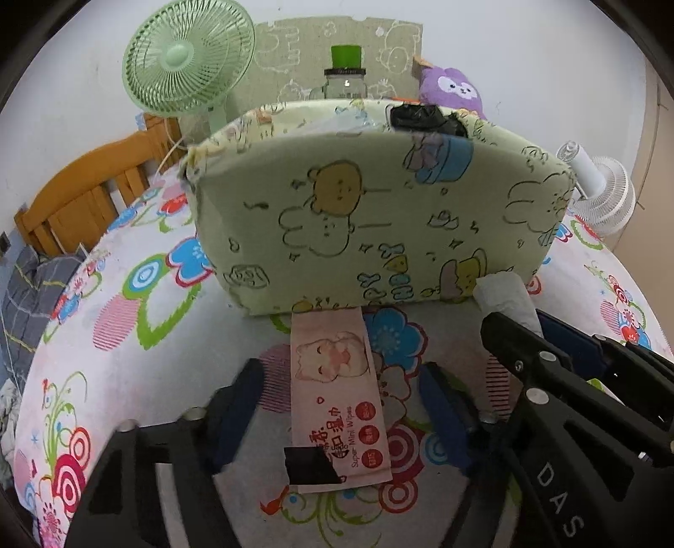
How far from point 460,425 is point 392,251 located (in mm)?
78

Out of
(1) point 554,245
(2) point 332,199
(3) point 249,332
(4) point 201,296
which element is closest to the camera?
(2) point 332,199

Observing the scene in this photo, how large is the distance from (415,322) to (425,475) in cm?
8.4

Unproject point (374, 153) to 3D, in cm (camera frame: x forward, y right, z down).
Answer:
(7.8, 1.2, -4.8)

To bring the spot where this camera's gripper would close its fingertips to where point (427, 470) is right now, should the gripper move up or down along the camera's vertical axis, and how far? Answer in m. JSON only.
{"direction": "down", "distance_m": 0.042}

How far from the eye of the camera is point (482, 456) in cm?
5.3

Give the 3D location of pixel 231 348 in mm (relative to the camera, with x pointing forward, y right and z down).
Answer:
(136, -62, 30)

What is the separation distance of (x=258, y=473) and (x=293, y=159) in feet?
0.42

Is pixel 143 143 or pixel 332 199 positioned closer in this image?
pixel 332 199

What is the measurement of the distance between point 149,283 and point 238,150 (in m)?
0.17

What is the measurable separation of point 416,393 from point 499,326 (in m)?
0.05

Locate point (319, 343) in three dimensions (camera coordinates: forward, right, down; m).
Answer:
(0.127, -0.010, 0.024)

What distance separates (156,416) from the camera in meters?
0.10

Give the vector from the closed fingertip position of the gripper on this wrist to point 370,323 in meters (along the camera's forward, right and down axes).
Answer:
(0.014, 0.018, -0.019)

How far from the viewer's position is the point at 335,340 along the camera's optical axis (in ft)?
0.42

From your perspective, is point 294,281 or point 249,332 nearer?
point 294,281

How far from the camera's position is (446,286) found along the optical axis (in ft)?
0.45

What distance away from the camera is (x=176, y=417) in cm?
10.6

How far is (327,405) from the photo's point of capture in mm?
105

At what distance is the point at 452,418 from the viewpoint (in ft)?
0.24

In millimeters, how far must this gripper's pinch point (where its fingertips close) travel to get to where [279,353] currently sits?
33

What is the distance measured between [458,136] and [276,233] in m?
0.13

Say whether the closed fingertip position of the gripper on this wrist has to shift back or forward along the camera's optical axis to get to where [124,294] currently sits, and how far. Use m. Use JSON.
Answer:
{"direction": "forward", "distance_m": 0.037}

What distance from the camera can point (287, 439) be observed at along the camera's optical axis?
10.3cm

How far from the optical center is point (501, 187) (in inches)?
3.58

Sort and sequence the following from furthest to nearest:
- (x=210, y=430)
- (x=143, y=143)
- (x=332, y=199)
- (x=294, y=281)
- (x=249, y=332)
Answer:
1. (x=143, y=143)
2. (x=249, y=332)
3. (x=294, y=281)
4. (x=332, y=199)
5. (x=210, y=430)

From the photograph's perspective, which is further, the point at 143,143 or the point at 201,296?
the point at 143,143
